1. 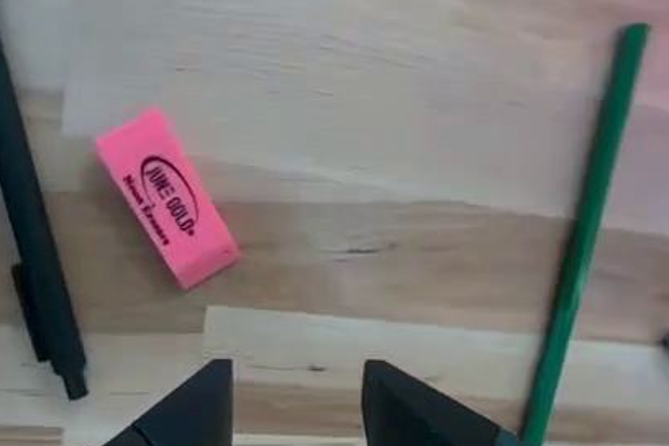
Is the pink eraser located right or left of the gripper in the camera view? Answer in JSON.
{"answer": "left"}
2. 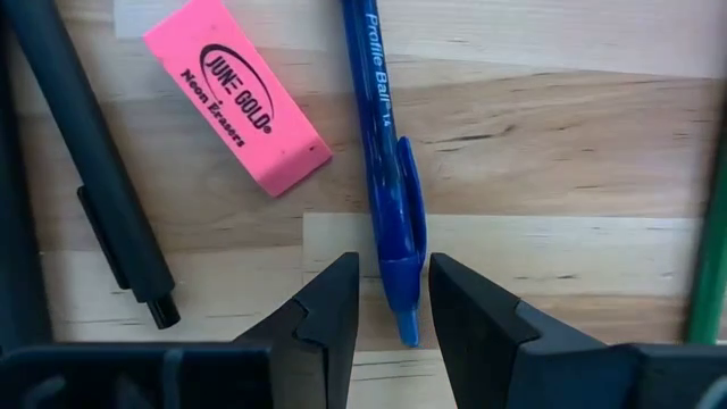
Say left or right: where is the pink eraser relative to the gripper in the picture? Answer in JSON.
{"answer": "left"}
